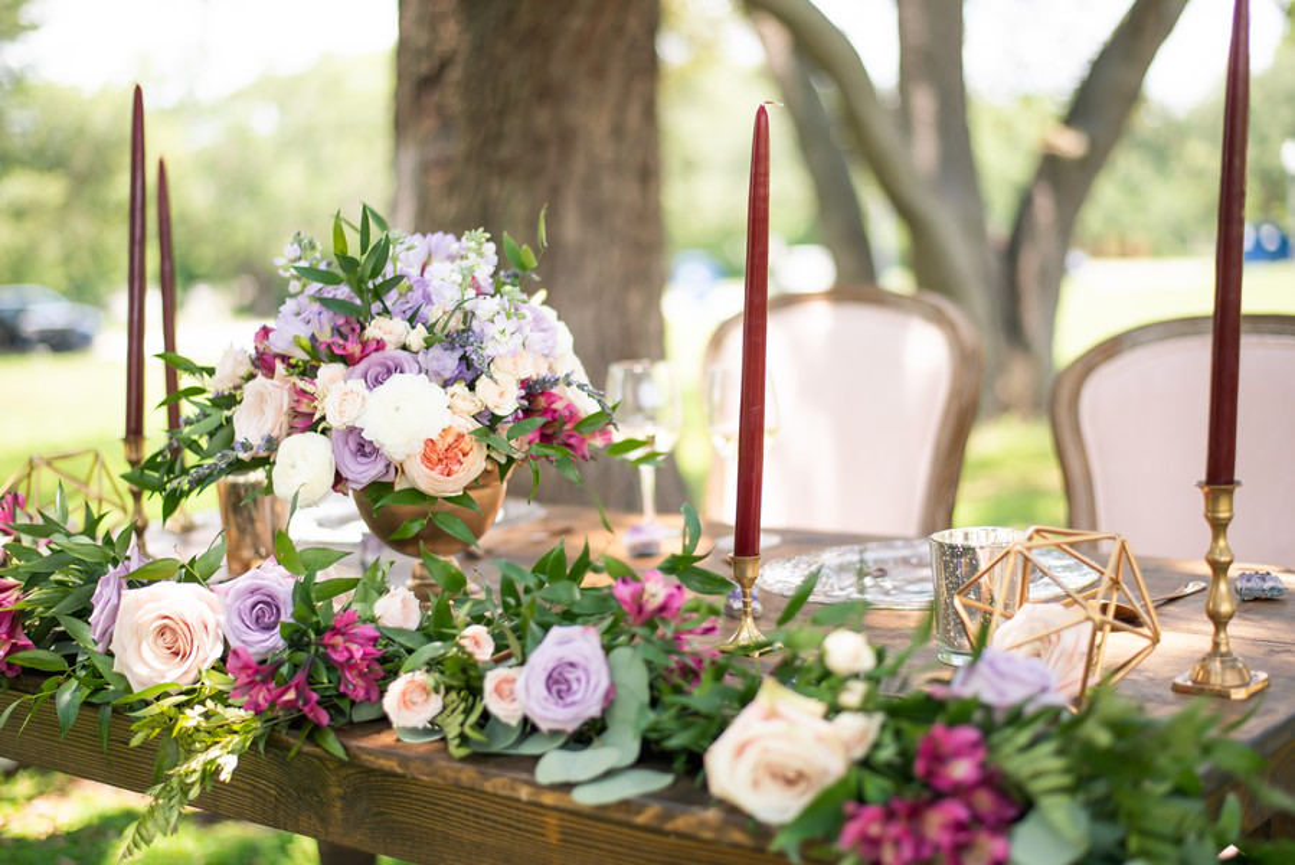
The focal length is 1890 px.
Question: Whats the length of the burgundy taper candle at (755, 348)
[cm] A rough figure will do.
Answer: I'd guess 27 centimeters.

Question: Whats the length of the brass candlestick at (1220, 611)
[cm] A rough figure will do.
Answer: I'd guess 13 centimeters.

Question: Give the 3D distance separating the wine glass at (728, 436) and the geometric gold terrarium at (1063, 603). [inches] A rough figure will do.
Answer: Just about 15 inches.

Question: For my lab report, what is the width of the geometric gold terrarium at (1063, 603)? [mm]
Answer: roughly 124 millimeters

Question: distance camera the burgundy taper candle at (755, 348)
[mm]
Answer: Close to 1142 millimeters.

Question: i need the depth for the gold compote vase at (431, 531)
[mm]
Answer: Roughly 1385 millimeters from the viewpoint.

